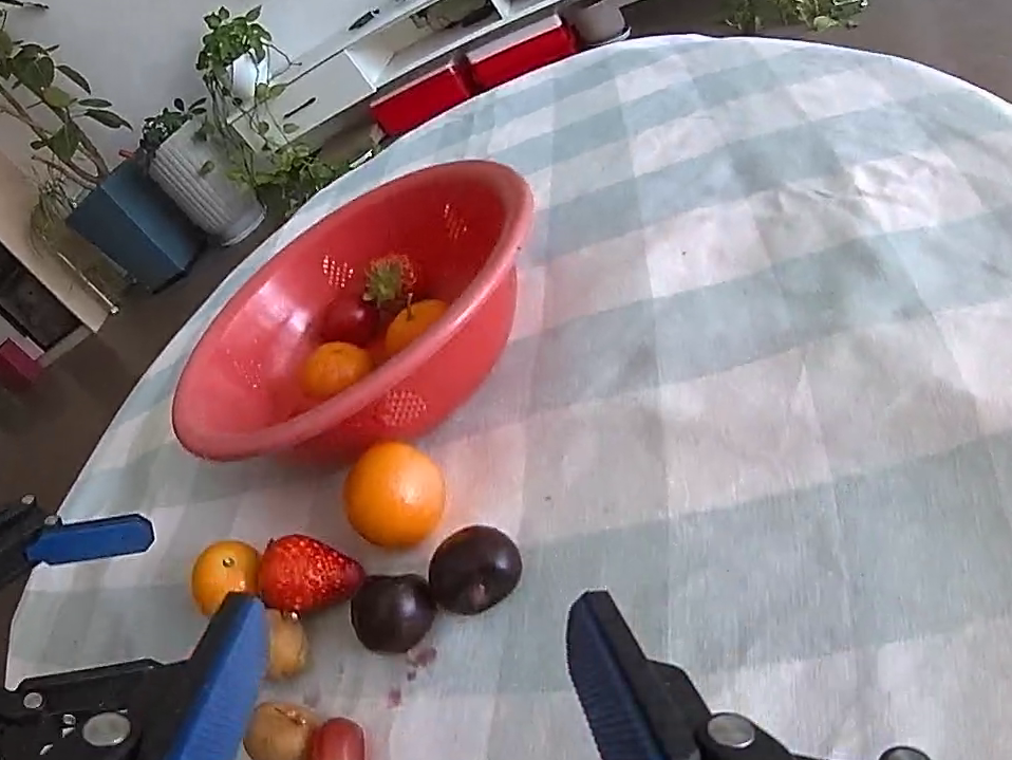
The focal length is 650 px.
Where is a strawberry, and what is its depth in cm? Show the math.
Position in the image: (303, 576)
Edge pixels: (259, 573), (364, 573)
Size in the image = 364 − 259 = 105 px
Physical size ≈ 4.0 cm
Depth = focal length × physical size ÷ size in the image = 650 × 4.0 ÷ 105 = 24.8 cm
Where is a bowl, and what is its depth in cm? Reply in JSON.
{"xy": [462, 219], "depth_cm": 32.4}
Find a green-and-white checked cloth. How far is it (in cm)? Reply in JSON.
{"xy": [878, 414], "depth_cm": 16.3}
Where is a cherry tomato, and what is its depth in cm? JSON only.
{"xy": [338, 743], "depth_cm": 19.1}
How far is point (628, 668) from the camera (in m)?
0.091
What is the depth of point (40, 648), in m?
0.360
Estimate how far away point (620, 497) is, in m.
0.206
